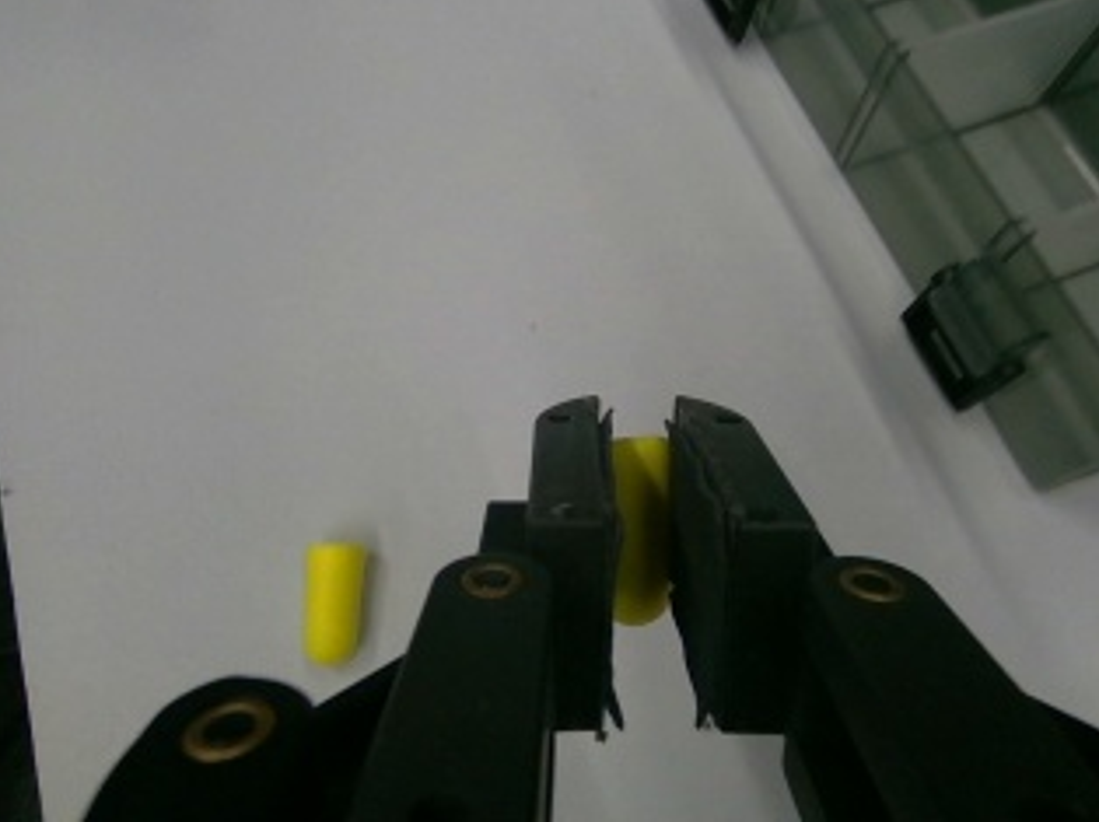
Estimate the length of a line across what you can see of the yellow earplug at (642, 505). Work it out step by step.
True span: about 2.2 cm
Edge pixels: (642, 438), (642, 624)
Span in the image = 624 - 438 = 186 px
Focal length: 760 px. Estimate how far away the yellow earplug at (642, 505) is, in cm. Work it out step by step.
Depth = focal length * true span / span in the image = 760 * 2.2 / 186 = 9.0 cm
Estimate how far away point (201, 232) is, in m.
0.200
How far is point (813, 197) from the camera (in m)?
0.200
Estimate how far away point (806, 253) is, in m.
0.195
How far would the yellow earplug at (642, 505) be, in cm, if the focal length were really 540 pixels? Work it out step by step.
Depth = focal length * true span / span in the image = 540 * 2.2 / 186 = 6.4 cm
